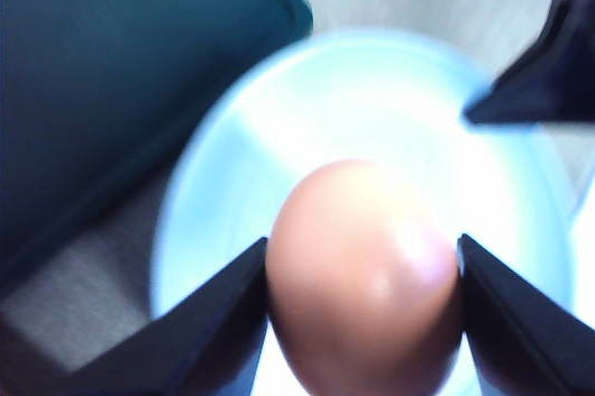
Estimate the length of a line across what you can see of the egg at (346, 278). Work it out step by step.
Actual span ≈ 3.9 cm
Opposite edges: (267, 278), (458, 278)
Span in the image = 458 - 267 = 191 px
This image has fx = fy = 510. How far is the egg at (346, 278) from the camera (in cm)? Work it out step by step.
Depth = focal length × actual span / span in the image = 510 × 3.9 / 191 = 10.4 cm
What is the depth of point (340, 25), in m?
0.354
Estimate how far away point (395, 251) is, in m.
0.099
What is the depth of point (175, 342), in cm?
7.8
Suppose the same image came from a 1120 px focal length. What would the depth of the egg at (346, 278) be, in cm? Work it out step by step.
Depth = focal length × actual span / span in the image = 1120 × 3.9 / 191 = 22.9 cm
